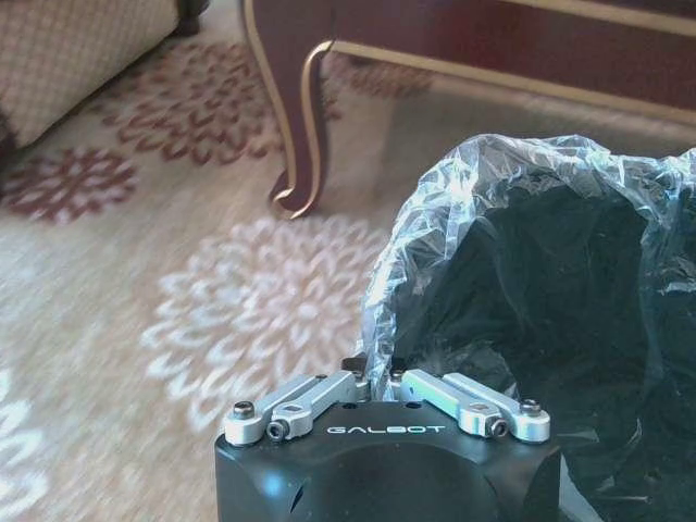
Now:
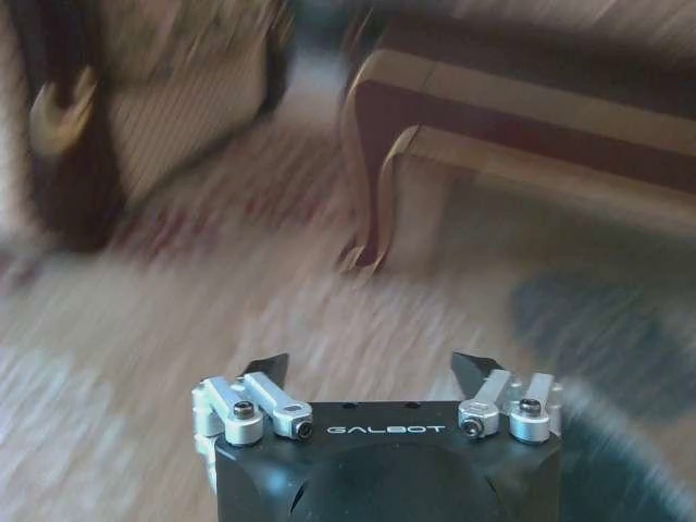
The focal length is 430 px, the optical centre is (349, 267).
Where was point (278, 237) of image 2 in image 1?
[201, 181]
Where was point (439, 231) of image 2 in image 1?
[383, 160]
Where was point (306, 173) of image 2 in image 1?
[231, 103]
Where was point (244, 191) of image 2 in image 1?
[159, 130]
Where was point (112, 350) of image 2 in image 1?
[7, 330]
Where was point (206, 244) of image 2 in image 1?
[116, 195]
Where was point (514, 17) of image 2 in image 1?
out of view
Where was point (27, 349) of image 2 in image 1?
out of view
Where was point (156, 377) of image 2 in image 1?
[62, 356]
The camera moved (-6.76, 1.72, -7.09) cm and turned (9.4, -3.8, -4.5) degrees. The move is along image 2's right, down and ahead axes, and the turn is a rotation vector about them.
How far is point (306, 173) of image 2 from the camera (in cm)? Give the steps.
Match in image 1: (231, 103)
Lens distortion: small
Corrected for the turn = (231, 103) rotated by (-9.4, 3.8, 4.5) degrees = (276, 174)
Shift in x = 276 − 306 = -30 px
Pixels from centre = 276 − 349 = -73 px
Depth = (focal length × move right − pixels from centre × move ahead) ÷ shift = (430 × (-6.76) − (-73) × (-7.09)) ÷ (-30) = (-2906.8 − 517.57) ÷ (-30) = -3424.37 ÷ (-30) = 114.1 cm
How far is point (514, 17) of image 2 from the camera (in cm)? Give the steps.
Match in image 1: out of view, so can't triangulate
Depth by eye ≈ 51.1 cm
